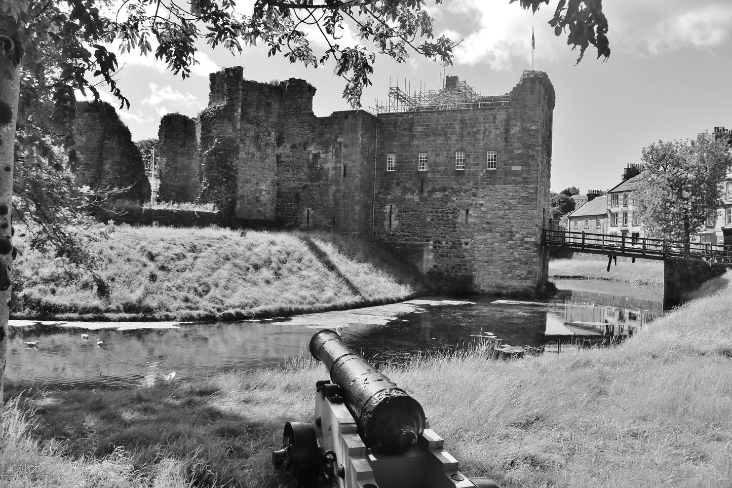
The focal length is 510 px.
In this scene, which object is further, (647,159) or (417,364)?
(647,159)

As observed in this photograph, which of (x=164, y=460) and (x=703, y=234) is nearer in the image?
(x=164, y=460)

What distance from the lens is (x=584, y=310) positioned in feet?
69.7

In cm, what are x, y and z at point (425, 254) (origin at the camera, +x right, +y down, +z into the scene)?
(326, 59, 2820)

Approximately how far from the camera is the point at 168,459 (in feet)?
14.5

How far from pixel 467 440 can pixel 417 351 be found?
7.05 meters

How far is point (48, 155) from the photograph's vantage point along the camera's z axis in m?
5.55

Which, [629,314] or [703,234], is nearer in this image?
[629,314]

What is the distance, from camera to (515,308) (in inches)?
835

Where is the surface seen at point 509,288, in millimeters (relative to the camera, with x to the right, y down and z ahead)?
(7282, 2264, 26016)

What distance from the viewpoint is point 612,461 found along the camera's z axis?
4652 mm

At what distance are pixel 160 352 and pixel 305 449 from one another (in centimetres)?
823

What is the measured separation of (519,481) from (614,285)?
1355 inches

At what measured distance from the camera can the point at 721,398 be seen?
20.6ft

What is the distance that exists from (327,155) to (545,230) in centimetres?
1262

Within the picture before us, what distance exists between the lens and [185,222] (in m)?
23.5

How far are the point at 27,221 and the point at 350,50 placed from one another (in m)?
6.91

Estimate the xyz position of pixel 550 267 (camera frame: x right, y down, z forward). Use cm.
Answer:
(1632, 206, 4534)

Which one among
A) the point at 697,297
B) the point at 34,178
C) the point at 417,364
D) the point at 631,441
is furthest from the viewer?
the point at 697,297

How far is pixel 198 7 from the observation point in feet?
16.4

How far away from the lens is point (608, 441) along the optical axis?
5.17m

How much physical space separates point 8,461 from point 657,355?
390 inches

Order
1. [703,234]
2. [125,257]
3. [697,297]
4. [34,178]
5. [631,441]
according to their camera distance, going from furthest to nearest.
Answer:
[703,234]
[697,297]
[125,257]
[34,178]
[631,441]
